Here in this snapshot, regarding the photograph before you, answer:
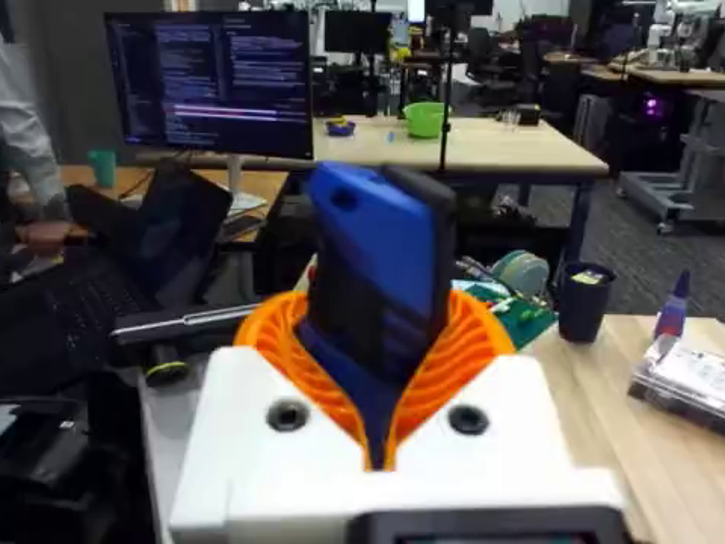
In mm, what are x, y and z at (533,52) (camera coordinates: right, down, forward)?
(1327, -1708, 4263)

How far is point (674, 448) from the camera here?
2.048 ft

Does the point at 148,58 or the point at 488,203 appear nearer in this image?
the point at 148,58

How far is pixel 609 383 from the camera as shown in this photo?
725 millimetres

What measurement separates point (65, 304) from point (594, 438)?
72.4cm

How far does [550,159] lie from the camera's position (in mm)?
1748

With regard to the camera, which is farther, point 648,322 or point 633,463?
point 648,322

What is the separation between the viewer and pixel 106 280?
2.715 feet

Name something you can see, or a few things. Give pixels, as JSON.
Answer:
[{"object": "screwdriver", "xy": [376, 287]}]

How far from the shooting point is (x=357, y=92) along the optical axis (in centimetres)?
340.6

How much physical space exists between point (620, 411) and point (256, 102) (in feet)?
3.196

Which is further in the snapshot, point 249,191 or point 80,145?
point 80,145

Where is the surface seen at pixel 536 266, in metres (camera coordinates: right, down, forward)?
(0.336, -0.011, 1.068)

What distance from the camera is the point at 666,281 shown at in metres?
2.236

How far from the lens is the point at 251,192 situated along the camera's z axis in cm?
148.8

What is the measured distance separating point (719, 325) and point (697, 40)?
10.575ft

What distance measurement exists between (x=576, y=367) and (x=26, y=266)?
116.6 centimetres

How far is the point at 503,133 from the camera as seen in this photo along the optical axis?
81.65 inches
